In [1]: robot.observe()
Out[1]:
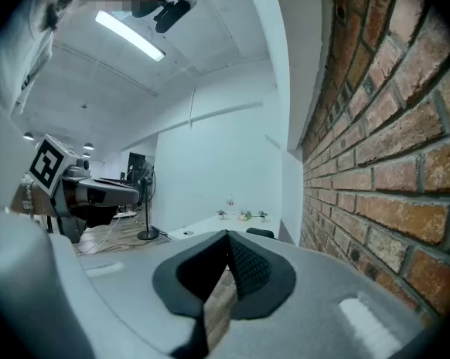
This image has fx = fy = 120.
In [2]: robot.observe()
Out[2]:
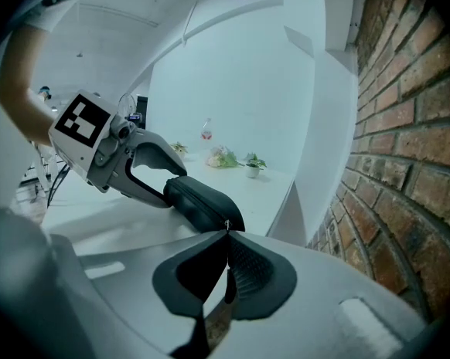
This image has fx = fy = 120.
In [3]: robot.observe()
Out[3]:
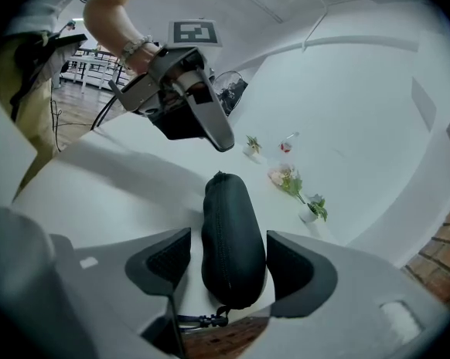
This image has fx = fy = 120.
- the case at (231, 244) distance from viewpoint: 0.09m
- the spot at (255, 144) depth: 0.48m
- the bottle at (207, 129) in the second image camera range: 0.60m
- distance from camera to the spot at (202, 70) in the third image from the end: 1.68m
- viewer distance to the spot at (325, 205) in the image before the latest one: 0.43m
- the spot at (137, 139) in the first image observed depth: 2.66m
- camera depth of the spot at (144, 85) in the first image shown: 1.98m
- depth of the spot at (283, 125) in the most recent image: 0.89m
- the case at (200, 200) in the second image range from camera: 0.15m
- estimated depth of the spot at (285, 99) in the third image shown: 0.91m
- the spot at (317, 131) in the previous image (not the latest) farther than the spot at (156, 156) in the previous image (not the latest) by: 0.21m
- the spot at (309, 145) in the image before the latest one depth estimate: 0.43m
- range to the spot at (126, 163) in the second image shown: 0.13m
